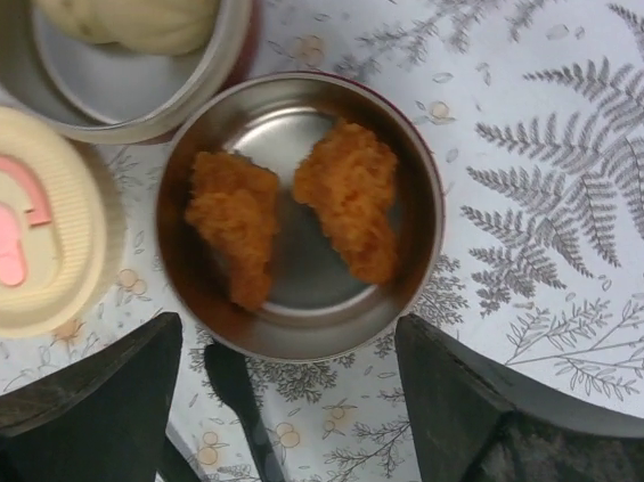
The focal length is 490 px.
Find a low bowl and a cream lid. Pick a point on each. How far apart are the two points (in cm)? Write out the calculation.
Low bowl: at (324, 313), depth ~ 23.9 cm
Cream lid: at (9, 230), depth ~ 23.9 cm
Offset in the image plane ~ 15.9 cm
Depth offset = 23.9 - 23.9 = 0.0 cm
Total distance = sqrt(offset in the image plane**2 + depth offset**2) = sqrt(15.9**2 + 0.0**2) = 15.9 cm
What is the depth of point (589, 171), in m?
0.222
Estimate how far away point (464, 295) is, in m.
0.239
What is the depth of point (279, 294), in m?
0.243
